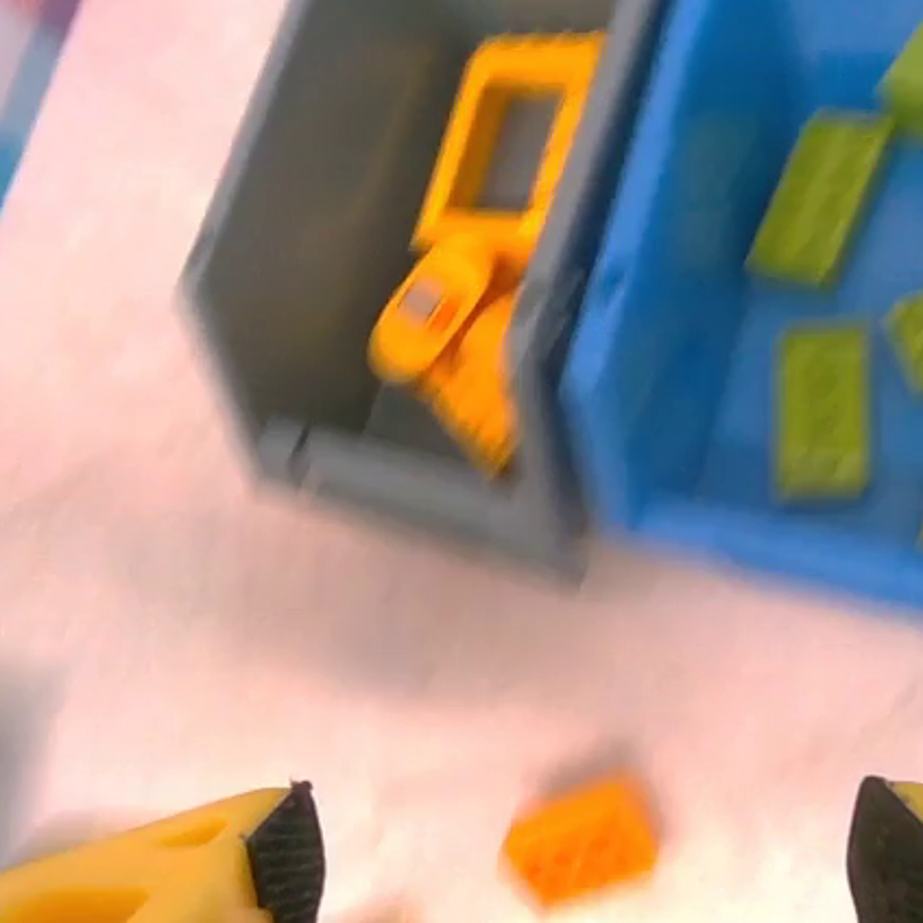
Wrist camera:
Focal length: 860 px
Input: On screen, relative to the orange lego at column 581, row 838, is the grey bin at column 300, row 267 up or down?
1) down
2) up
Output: 2
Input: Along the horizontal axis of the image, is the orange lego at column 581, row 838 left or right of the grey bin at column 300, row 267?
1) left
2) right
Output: 2
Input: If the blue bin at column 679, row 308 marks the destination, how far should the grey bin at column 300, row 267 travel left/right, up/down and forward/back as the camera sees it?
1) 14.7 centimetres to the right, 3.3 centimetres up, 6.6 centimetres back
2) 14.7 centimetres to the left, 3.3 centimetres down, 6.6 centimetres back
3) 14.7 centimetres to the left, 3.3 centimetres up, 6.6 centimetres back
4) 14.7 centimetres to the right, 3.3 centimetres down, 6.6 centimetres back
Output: 4
